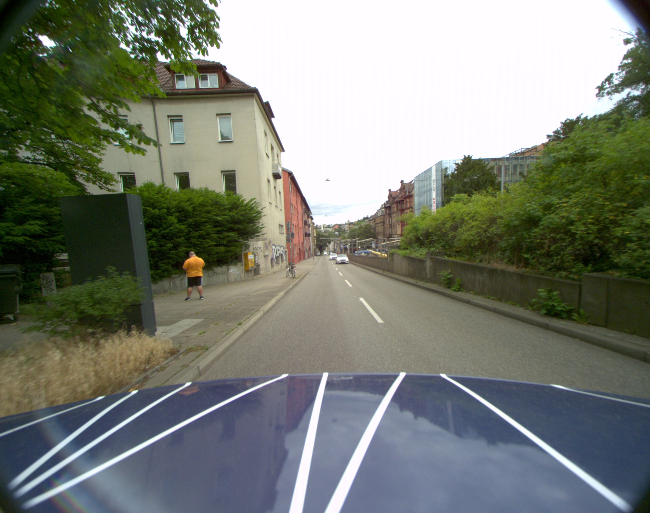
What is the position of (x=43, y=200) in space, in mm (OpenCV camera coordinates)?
(-7986, -1672, 6454)

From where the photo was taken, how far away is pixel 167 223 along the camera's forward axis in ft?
27.7

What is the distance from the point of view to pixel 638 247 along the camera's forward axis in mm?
4017

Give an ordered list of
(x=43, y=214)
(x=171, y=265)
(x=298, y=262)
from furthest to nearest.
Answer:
1. (x=298, y=262)
2. (x=171, y=265)
3. (x=43, y=214)

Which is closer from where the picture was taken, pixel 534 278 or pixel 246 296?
pixel 534 278

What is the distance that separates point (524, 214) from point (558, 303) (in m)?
2.11

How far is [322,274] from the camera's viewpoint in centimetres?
1944

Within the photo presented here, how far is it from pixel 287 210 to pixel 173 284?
22409 mm

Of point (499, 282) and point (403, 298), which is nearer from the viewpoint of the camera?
point (499, 282)

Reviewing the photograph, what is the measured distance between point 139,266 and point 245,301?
4286 mm

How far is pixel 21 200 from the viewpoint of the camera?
260 inches

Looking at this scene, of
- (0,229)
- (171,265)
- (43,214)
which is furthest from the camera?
(171,265)

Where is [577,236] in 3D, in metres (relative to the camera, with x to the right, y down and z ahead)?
(4.74, -0.43, 4.31)

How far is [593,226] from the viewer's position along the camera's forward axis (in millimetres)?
4197

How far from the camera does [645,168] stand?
3.98m

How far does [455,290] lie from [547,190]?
3768 mm

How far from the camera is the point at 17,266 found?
6.24m

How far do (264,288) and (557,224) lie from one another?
32.5ft

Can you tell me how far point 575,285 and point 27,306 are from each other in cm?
1335

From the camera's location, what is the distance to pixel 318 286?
40.8ft

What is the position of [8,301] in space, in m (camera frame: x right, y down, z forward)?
(-7.61, 1.03, 5.47)

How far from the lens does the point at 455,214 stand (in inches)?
350

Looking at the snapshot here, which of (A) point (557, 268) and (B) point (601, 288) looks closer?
(B) point (601, 288)
